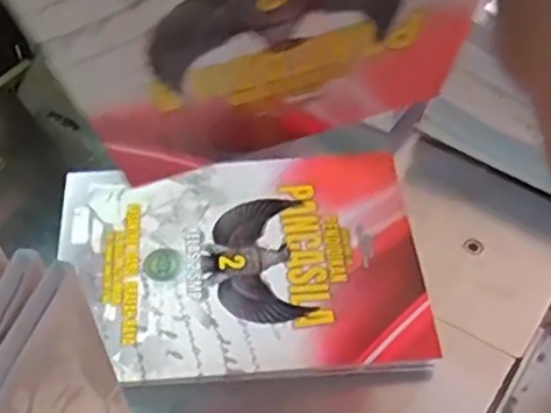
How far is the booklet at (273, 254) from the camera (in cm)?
58.8
